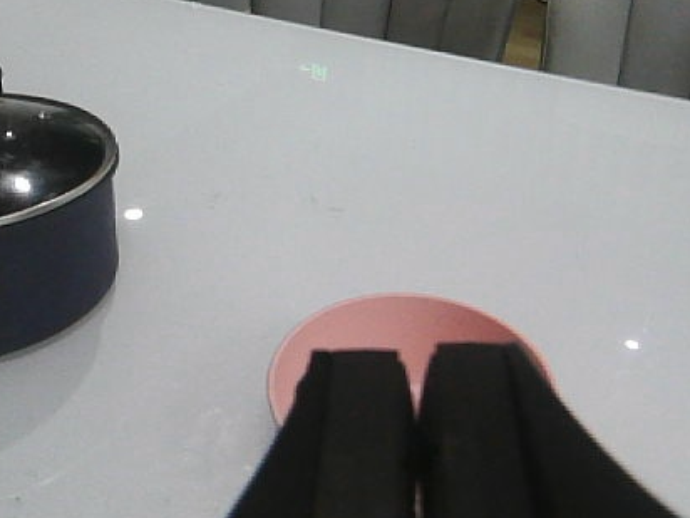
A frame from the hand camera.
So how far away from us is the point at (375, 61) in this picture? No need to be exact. Approximately 91 centimetres
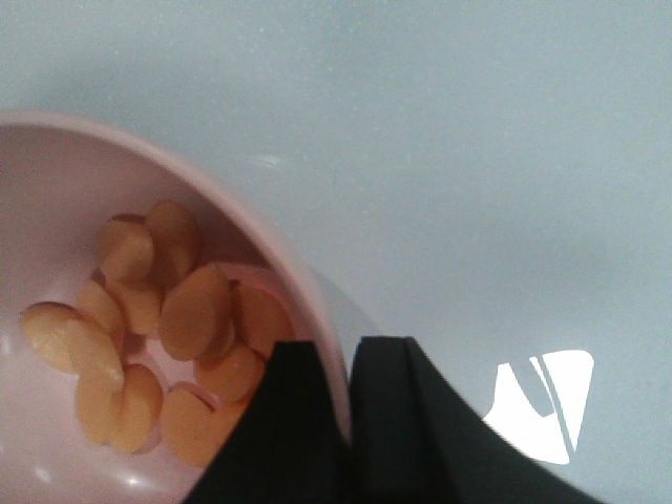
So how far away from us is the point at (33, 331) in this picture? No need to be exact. Approximately 16 centimetres
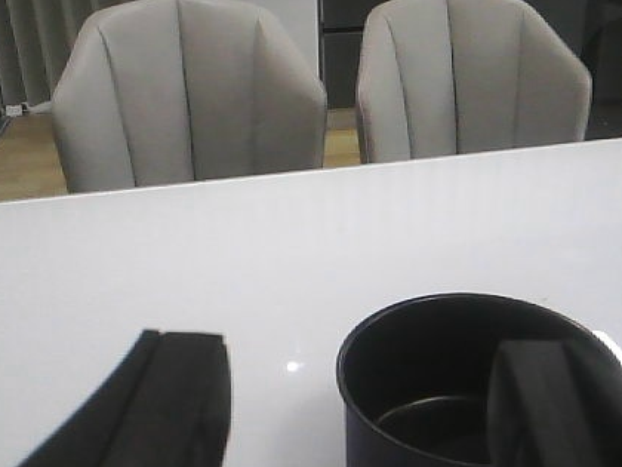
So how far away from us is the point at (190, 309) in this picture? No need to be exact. Approximately 67 centimetres
